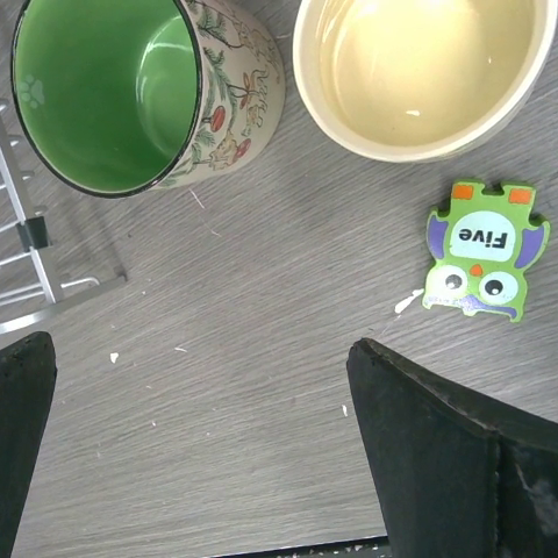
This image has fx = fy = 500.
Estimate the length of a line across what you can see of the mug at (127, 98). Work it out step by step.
Actual size ~ 14.2 cm
Endpoints: (14, 98), (284, 98)
Size in pixels = 284 - 14 = 270 px
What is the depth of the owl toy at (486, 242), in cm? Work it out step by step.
Actual size ~ 6.3 cm
Endpoints: (477, 312), (493, 191)
Size in pixels = sqrt((493 - 477)**2 + (312 - 191)**2) = 122 px
Depth = focal length * actual size / size in pixels = 500 * 6.3 / 122 = 25.8 cm
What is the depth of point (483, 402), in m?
0.09
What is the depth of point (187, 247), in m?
0.35
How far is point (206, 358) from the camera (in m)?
0.37
